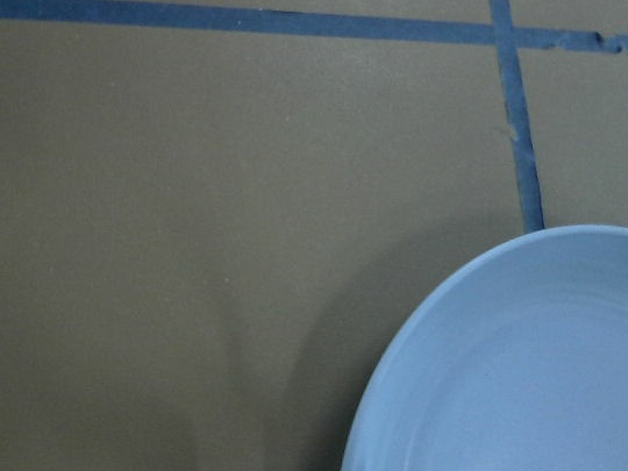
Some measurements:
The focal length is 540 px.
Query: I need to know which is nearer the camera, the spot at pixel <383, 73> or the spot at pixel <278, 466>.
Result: The spot at pixel <278, 466>
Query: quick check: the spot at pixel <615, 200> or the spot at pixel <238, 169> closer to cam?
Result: The spot at pixel <238, 169>
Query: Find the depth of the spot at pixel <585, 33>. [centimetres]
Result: Around 25.0 cm
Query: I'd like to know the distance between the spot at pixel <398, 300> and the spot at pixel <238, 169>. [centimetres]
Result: Around 7.6 cm
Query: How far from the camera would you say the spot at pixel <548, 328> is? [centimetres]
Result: Around 20.7 cm
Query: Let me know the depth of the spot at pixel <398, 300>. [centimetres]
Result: Around 20.0 cm
